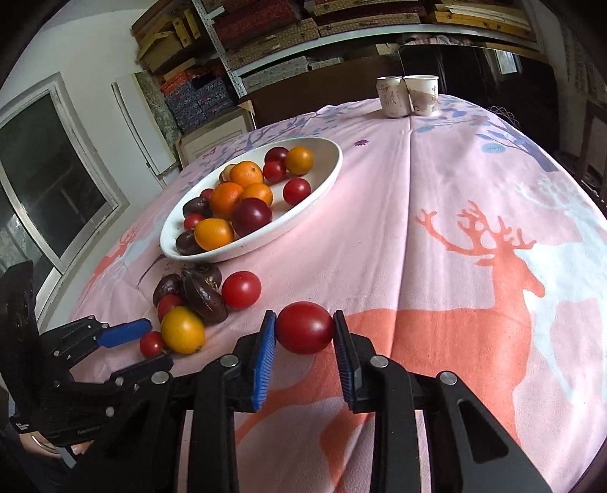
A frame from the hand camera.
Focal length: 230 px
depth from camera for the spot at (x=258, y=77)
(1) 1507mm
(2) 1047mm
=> (2)
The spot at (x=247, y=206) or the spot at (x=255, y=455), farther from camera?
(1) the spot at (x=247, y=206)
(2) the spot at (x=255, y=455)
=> (1)
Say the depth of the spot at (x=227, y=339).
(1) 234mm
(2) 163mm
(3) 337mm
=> (2)
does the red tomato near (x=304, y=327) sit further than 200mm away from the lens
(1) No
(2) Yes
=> (1)
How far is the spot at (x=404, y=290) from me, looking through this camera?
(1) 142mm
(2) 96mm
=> (1)
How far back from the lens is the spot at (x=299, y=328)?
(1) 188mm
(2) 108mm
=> (2)
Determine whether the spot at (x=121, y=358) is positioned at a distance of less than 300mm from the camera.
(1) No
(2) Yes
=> (2)
